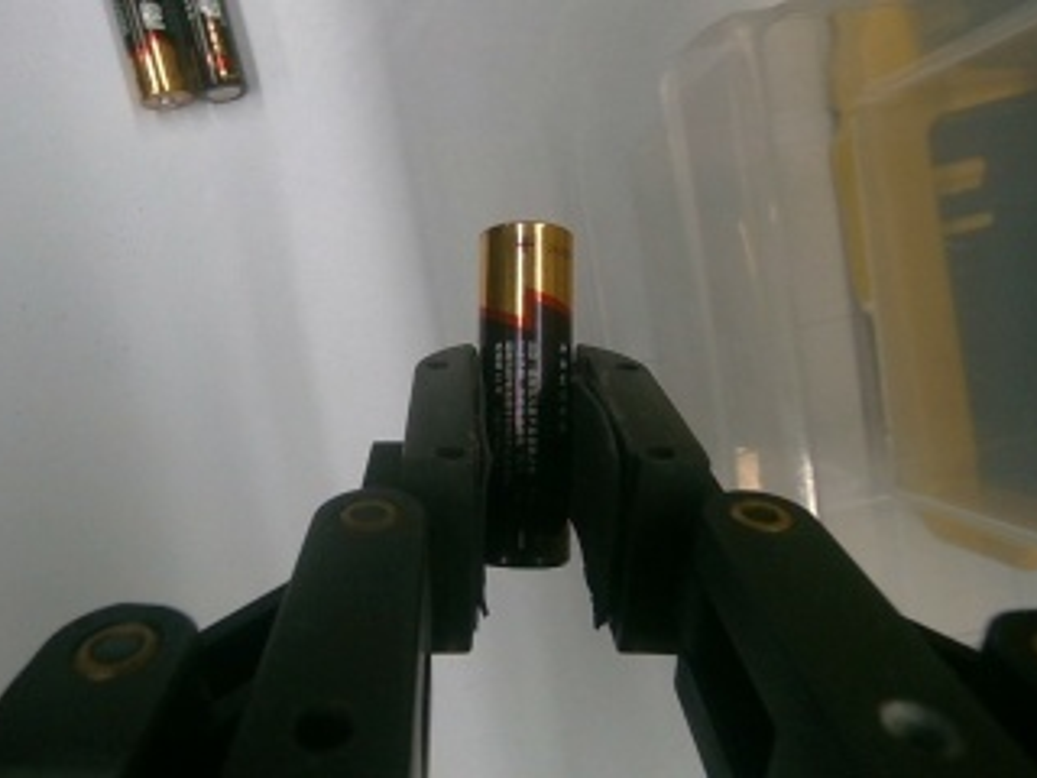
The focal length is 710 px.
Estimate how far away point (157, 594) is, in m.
0.216
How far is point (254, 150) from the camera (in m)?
0.206
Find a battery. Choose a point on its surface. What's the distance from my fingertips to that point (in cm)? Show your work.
Where the fingertips would meet: pixel (524, 429), depth ≈ 11.2 cm
Battery: pixel (526, 390), depth ≈ 9.2 cm
Forward = object depth − fingertip depth = 9.2 − 11.2 = -2.0 cm
Right of the fingertips ≈ -0.1 cm
Down from the fingertips ≈ -0.6 cm
Total distance = √(forward² + right² + down²) = √((-2.0)² + (-0.1)² + (-0.6)²) = 2.1 cm
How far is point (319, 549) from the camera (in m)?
0.064
